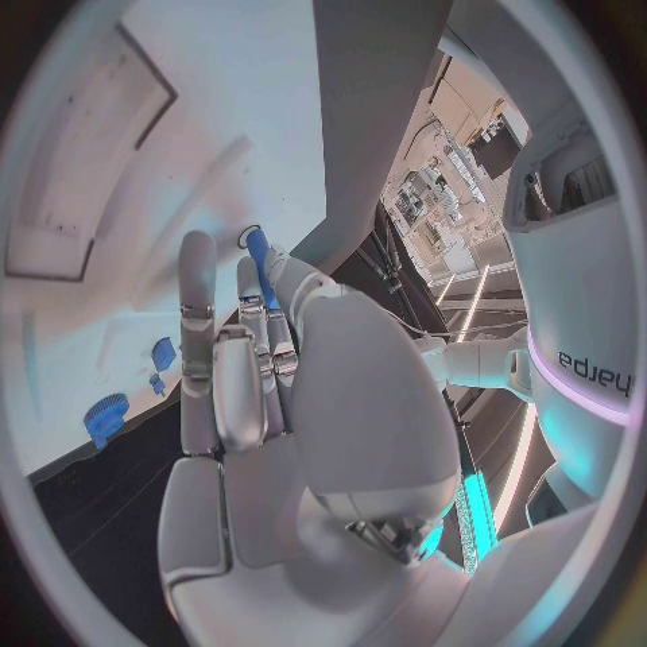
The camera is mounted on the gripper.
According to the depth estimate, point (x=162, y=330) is 12.8 centimetres from the camera.
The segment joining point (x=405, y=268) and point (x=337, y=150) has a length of 148.1 centimetres.
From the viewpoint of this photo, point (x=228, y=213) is 10.2 centimetres away.
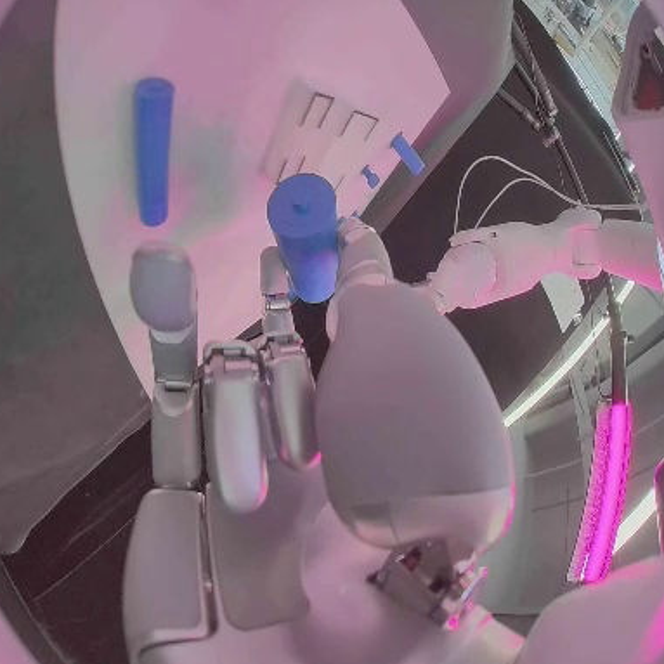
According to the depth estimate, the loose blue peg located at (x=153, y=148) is 5.6 centimetres from the camera.
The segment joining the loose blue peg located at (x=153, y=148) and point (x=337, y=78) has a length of 11.0 centimetres.
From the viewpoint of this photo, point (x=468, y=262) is 32.4 centimetres away.
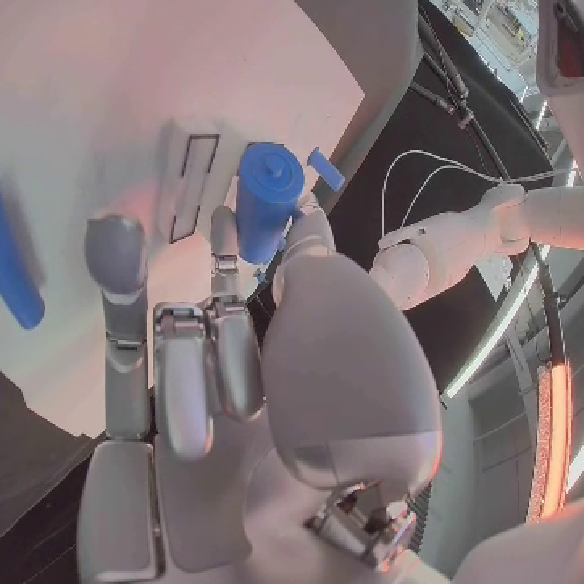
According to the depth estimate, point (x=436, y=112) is 51.8 centimetres from the camera.
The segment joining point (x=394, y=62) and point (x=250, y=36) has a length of 33.1 centimetres.
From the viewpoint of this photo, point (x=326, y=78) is 14.7 centimetres away.
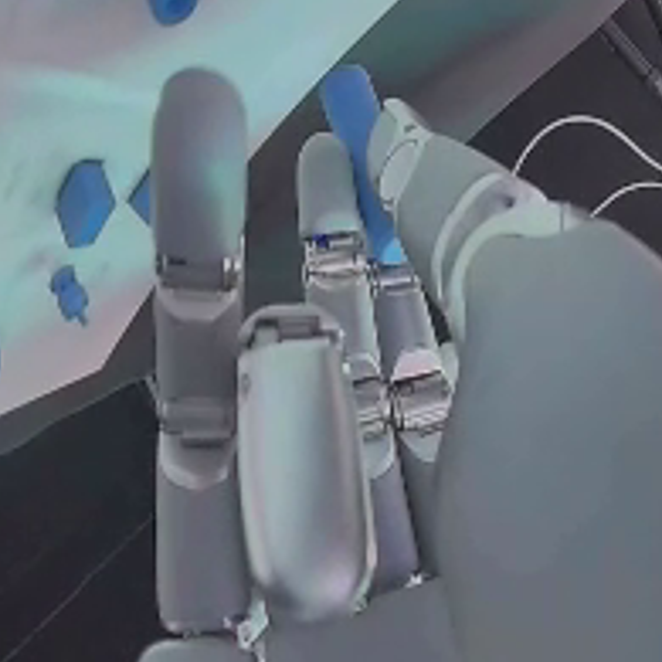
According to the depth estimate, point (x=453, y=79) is 38.2 centimetres from the camera.
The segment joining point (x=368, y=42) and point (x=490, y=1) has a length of 11.5 centimetres.
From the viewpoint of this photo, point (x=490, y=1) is 28.1 centimetres away.
